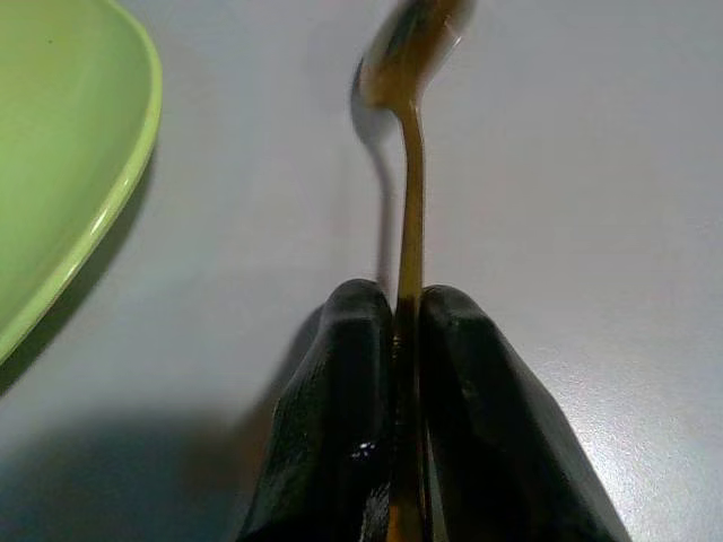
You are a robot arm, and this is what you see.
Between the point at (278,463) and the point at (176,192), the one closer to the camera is the point at (278,463).
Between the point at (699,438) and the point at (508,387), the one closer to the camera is the point at (508,387).
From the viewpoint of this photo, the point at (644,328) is 10.6 centimetres away.
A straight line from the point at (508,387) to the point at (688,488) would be 5.8 centimetres long.
